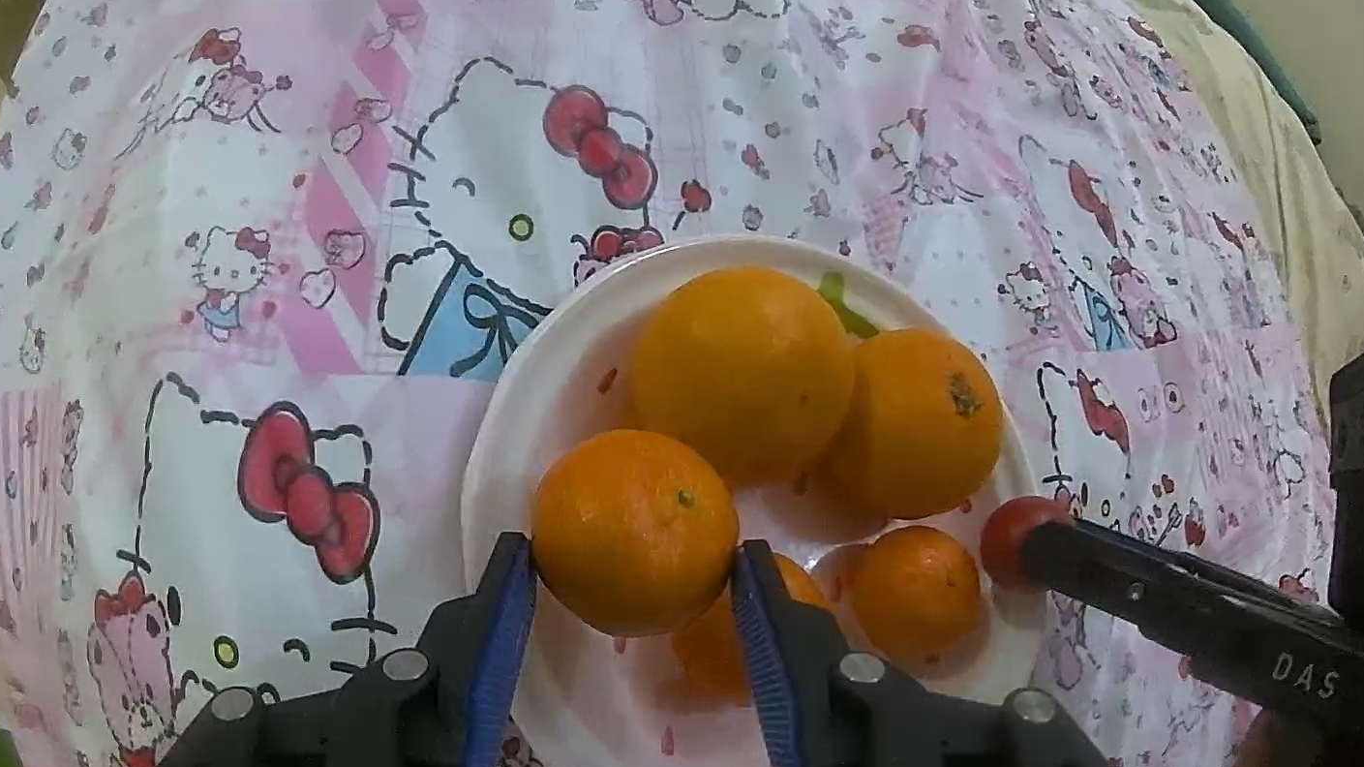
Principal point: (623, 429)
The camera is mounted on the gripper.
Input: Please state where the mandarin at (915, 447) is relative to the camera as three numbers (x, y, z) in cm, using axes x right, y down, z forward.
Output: (8.1, 1.3, 15.7)
